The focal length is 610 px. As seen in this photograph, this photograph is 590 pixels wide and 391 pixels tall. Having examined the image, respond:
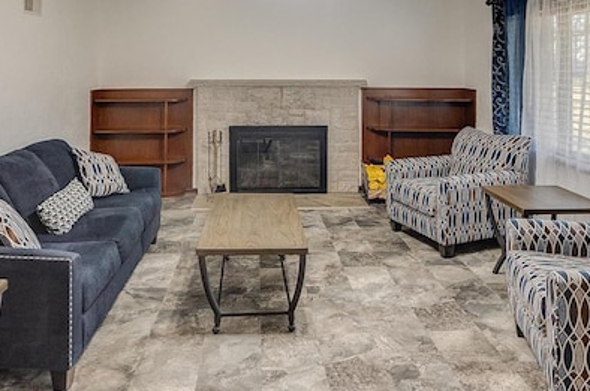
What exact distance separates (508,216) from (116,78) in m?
4.70

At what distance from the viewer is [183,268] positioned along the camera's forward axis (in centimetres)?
450

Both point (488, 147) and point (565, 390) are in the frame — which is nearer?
point (565, 390)

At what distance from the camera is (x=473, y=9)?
7104 mm

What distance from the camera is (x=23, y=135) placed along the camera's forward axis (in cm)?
477

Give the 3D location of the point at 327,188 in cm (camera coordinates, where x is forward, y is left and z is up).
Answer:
(744, -39, 9)

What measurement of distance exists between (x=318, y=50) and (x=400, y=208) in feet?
8.83

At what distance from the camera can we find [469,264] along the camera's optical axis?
15.4 ft

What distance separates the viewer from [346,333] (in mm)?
3373

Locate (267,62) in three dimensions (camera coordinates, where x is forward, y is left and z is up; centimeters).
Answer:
(733, 33, 158)

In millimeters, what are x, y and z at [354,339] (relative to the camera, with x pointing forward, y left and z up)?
(3289, -316, -772)

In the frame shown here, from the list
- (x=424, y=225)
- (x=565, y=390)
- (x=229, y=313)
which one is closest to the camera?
(x=565, y=390)

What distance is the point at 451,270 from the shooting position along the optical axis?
179 inches

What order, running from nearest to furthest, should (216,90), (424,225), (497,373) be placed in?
(497,373), (424,225), (216,90)

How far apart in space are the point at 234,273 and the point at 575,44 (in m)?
3.22

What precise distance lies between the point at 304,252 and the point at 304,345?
49 centimetres

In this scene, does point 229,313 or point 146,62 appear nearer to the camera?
point 229,313

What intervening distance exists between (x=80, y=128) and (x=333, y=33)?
3.11 metres

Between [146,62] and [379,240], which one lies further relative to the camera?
[146,62]

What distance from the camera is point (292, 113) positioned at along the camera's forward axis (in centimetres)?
732

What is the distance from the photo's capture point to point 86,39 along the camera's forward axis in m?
6.63

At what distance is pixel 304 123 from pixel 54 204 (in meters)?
3.88

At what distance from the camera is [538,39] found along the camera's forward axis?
545 cm
